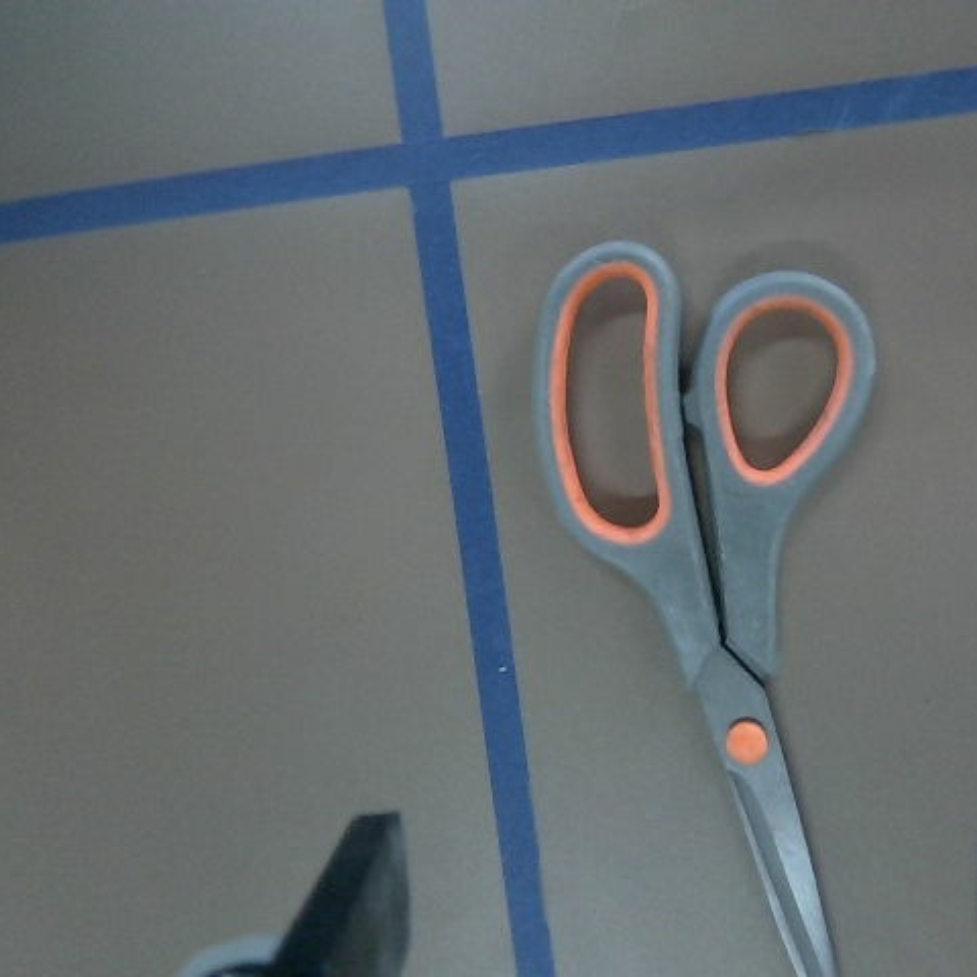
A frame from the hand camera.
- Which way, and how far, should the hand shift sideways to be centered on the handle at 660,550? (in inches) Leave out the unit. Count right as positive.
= -0.1
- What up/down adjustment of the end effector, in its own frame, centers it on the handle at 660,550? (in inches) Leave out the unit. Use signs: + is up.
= 1.5
